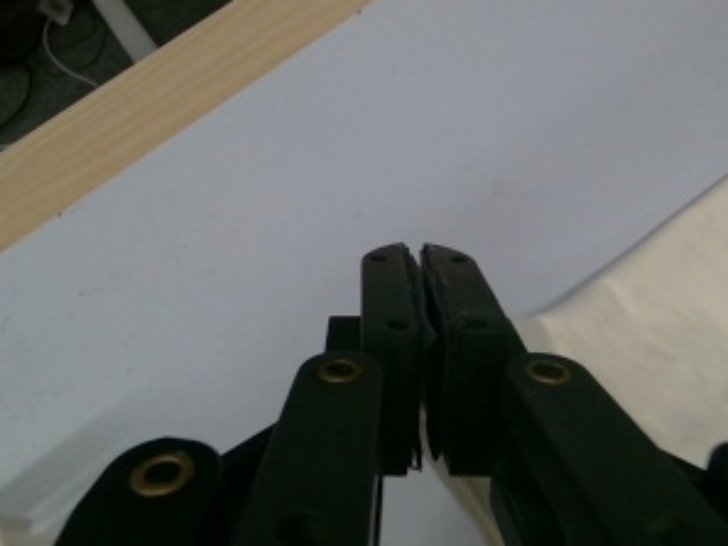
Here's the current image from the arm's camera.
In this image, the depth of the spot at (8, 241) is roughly 0.31 meters.
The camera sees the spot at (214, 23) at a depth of 0.36 meters.
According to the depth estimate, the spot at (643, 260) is 0.21 meters from the camera.
